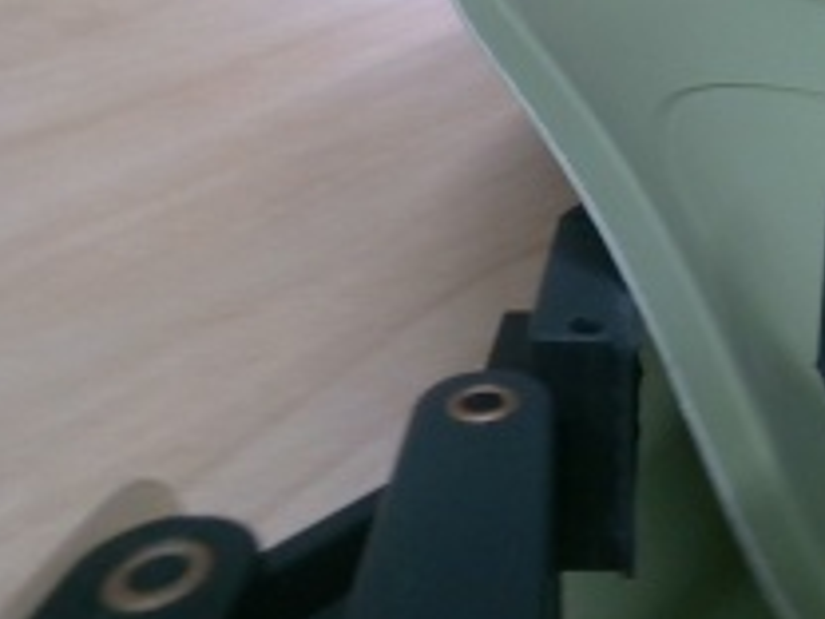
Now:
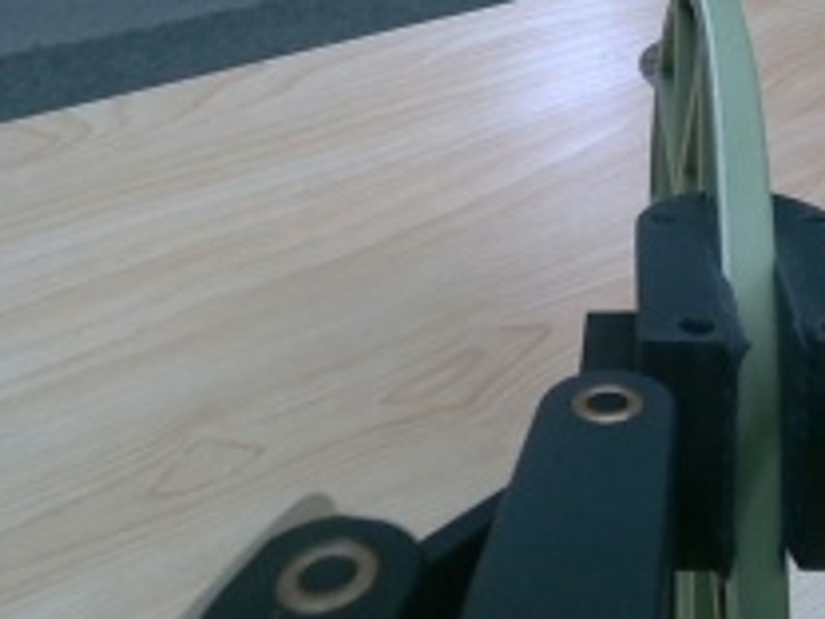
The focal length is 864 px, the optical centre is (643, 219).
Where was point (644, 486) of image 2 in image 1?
on the gripper
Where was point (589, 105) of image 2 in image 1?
out of view
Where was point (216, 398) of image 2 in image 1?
out of view
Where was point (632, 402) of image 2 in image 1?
on the gripper
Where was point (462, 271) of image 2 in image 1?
out of view
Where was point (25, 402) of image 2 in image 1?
out of view
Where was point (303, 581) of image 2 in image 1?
on the gripper
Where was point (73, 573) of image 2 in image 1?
out of view
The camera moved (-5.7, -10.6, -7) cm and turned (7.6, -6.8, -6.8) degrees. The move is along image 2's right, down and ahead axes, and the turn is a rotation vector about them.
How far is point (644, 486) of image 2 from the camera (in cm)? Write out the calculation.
Same point in image 1: it moves with the camera, so can't triangulate
Depth by eye: about 6.2 cm
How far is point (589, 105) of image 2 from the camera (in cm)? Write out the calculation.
Same point in image 1: out of view, so can't triangulate
Depth by eye: about 39.3 cm
